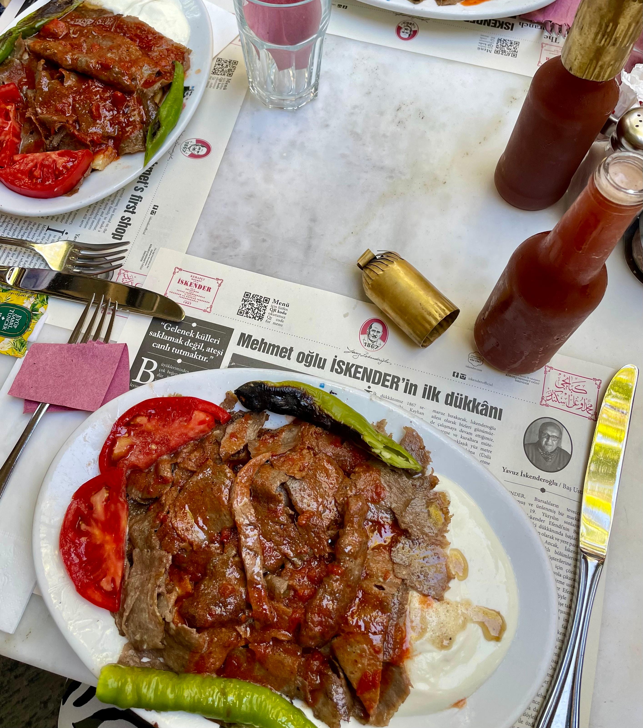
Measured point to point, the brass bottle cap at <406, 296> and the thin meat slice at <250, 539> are 0.17 metres apart.
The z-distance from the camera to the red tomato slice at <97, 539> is 0.39 metres.
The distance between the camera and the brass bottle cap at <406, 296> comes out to 0.45 metres.
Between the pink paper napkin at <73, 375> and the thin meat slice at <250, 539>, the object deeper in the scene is the pink paper napkin.
